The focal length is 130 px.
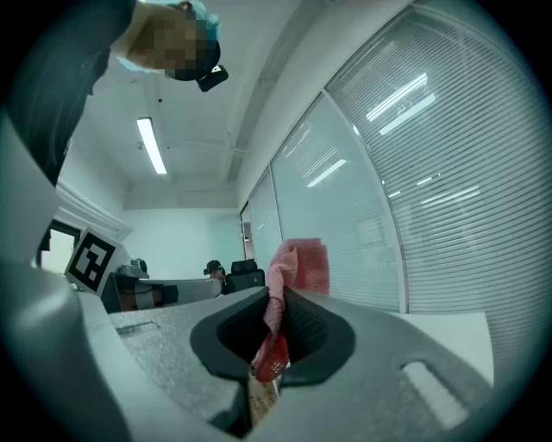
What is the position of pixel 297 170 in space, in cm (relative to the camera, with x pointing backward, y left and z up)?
(-125.4, -19.5, 50.6)

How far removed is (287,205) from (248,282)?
1.10 m

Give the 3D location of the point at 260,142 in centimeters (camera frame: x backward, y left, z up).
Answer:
(-210.6, 30.1, 140.5)

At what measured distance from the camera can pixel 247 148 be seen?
2.81 m

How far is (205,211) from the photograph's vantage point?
10.713ft

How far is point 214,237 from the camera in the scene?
3.15 metres

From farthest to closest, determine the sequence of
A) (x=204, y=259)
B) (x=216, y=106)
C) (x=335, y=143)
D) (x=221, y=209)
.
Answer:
(x=221, y=209), (x=204, y=259), (x=216, y=106), (x=335, y=143)

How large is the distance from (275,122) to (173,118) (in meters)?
1.96

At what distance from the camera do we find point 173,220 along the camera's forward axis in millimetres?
2830

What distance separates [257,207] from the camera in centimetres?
229.0

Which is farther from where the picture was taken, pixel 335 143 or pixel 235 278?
pixel 235 278

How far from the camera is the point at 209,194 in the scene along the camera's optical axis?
345.9 centimetres

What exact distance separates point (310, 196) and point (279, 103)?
5.195 feet

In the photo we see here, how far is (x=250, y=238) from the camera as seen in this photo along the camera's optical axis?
3.42 meters

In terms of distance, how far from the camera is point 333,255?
883mm

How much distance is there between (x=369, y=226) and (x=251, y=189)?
2235mm

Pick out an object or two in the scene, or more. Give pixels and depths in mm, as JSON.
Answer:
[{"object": "pink cloth", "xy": [298, 268], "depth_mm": 121}]

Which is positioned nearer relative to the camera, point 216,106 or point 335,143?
point 335,143
